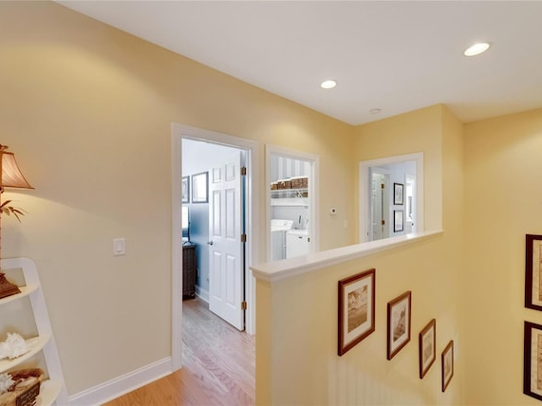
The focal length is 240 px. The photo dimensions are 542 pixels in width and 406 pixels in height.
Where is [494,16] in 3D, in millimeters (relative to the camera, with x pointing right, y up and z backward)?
(1498, 1254, -1635)

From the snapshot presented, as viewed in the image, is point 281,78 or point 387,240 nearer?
point 387,240

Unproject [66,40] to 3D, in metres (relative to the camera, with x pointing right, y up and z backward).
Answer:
(-1.35, 1.07, -1.60)

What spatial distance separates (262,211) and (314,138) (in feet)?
4.35

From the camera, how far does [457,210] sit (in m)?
3.40

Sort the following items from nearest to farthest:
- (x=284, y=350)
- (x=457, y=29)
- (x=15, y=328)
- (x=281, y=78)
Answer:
(x=284, y=350)
(x=15, y=328)
(x=457, y=29)
(x=281, y=78)

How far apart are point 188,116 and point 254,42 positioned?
81cm

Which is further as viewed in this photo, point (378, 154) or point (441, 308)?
point (378, 154)

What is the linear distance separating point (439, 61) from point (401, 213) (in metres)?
3.82

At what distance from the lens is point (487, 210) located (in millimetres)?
3441

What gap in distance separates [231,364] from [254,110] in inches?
98.4

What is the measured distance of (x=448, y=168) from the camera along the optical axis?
309cm

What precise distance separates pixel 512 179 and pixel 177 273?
4.29 m

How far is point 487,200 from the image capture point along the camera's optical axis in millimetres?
3435

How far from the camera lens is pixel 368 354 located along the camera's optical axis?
1.63 m

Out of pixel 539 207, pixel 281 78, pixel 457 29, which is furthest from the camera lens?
pixel 539 207

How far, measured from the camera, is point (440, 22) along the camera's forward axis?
5.53 ft

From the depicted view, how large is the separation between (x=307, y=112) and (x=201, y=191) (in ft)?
6.95

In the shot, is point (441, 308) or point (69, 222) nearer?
point (69, 222)

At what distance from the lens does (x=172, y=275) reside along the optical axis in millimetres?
2024

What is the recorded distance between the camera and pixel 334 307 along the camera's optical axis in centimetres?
136

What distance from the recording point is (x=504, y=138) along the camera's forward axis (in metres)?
3.30

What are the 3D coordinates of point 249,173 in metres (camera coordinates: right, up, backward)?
(-0.24, 0.32, -2.62)
